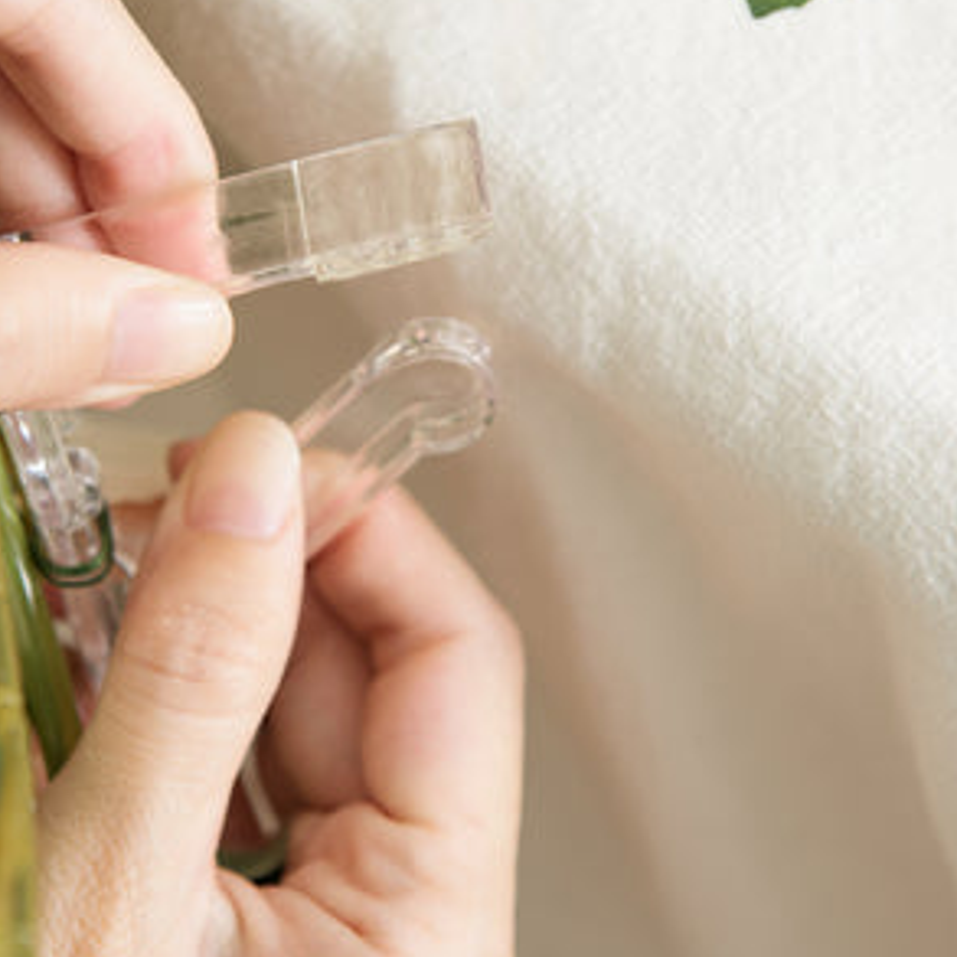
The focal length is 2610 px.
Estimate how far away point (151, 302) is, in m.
0.36
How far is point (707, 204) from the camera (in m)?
0.42
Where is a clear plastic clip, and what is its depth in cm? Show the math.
Pixel: (305, 213)
Edges: (14, 233), (485, 187)
Apparent size = √((485 − 14)² + (233 − 187)²) = 473 px
Actual size ≈ 6.8 cm
Distance = focal length × actual size ÷ apparent size = 2610 × 6.8 ÷ 473 = 37.5 cm
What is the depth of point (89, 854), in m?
0.41
